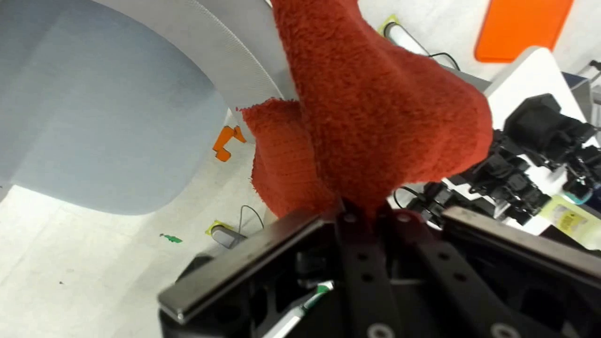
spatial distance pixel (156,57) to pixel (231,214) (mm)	860
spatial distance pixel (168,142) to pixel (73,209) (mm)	743
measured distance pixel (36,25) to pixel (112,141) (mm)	244
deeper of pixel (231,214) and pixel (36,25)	pixel (231,214)
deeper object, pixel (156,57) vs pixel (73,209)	pixel (73,209)
